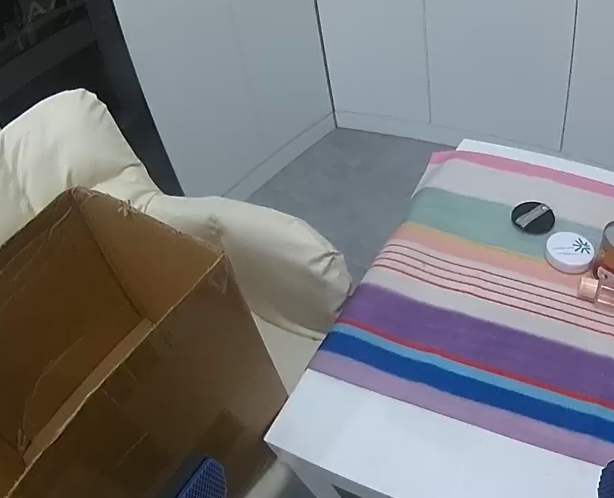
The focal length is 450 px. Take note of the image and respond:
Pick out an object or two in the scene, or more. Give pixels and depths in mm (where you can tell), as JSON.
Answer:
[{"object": "cream chair", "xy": [12, 184]}, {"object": "open cardboard box", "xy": [87, 336], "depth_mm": 528}]

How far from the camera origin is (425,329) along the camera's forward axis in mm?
414

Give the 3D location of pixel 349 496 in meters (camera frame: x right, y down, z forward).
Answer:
(0.038, 0.272, 0.440)

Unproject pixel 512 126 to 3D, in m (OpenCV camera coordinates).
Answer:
(0.644, -0.427, 1.321)

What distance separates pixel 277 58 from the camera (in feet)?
4.786

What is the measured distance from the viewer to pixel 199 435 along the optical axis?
1.008 ft

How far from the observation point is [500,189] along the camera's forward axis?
55.7cm

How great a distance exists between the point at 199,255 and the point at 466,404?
249mm

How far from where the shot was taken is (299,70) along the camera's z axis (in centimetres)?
155.6

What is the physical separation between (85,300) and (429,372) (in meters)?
0.421

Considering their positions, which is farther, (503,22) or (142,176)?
(503,22)

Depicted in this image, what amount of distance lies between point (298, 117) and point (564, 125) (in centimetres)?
93.0

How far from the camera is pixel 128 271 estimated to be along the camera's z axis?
19.52 inches

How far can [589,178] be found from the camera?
54.1 centimetres

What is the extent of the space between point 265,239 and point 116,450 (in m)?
0.281

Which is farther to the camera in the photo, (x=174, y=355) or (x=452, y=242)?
(x=452, y=242)

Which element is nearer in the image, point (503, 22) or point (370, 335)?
point (370, 335)

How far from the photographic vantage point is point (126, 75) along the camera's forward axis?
1.057 metres
